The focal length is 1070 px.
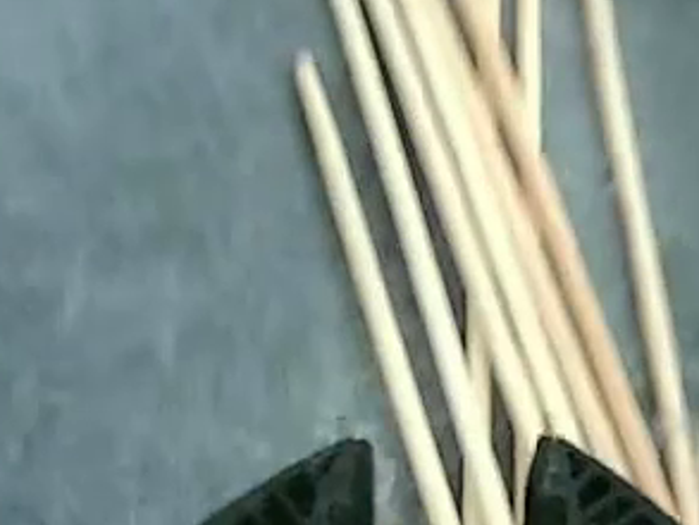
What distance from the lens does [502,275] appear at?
0.766 feet

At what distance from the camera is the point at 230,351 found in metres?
0.231

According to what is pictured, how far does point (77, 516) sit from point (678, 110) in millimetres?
161

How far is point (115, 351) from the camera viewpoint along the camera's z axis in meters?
0.230

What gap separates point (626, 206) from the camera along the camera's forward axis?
0.791 feet

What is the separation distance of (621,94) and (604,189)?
0.024 m

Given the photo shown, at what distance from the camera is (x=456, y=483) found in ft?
0.744

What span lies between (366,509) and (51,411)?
0.395ft

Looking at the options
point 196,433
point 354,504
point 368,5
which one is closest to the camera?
point 354,504

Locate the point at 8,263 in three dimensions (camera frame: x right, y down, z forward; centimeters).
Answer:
(-7.1, 0.0, 23.4)

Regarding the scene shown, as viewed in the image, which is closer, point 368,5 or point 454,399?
point 454,399

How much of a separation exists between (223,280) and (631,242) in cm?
9.1

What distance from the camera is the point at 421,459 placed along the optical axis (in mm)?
224

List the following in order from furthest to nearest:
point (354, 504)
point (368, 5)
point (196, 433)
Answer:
point (368, 5)
point (196, 433)
point (354, 504)

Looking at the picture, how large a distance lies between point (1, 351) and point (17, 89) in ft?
0.192

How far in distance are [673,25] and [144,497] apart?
164 millimetres

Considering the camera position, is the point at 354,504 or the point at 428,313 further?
the point at 428,313

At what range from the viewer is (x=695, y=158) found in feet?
0.810

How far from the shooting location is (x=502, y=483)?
22.6 cm

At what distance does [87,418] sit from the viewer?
0.226 metres

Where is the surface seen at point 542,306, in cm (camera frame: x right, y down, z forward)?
(4.2, 1.0, 23.3)

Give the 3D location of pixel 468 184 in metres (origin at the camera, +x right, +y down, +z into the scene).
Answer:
(0.026, -0.017, 0.237)
